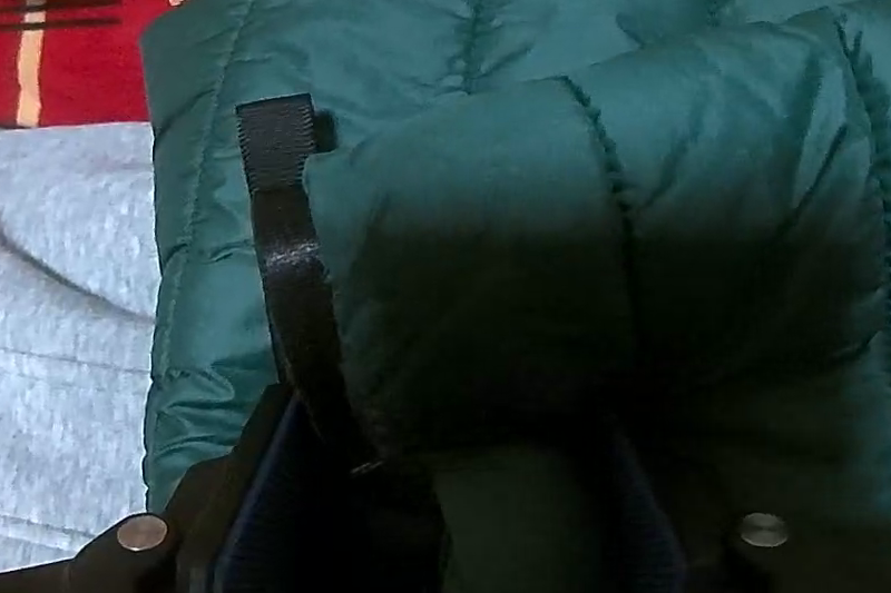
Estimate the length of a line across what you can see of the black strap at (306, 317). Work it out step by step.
Real size ≈ 5.4 cm
Endpoints: (271, 99), (327, 441)
Apparent size = √((327 - 271)² + (441 - 99)²) = 347 px
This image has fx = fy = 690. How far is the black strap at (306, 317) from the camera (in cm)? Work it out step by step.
Depth = focal length × real size / apparent size = 690 × 5.4 / 347 = 10.7 cm
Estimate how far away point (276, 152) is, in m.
0.101
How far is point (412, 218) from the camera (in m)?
0.089
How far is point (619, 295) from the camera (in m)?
0.088
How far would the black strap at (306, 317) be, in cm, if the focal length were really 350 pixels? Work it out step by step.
Depth = focal length × real size / apparent size = 350 × 5.4 / 347 = 5.4 cm
